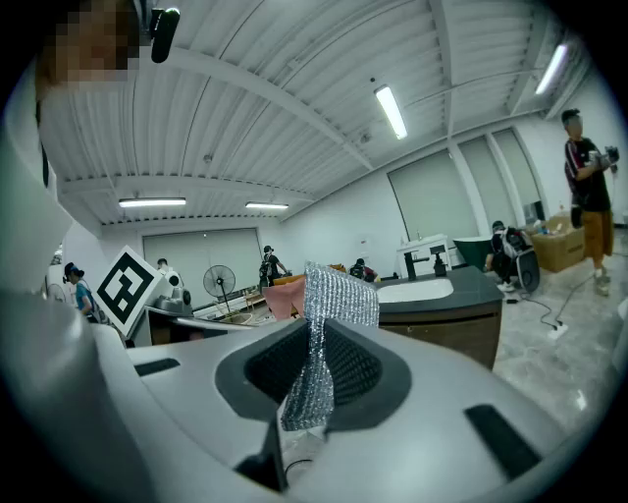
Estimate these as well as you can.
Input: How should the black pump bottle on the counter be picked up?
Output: Grip it around its body, keeping it upright
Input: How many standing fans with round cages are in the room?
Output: One
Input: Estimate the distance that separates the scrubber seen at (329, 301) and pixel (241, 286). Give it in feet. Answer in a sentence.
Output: It comes to 16.0 feet.
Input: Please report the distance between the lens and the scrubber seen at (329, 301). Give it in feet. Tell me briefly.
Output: Approximately 0.4 feet.
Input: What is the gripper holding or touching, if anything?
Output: A silvery, sparkly mesh cloth
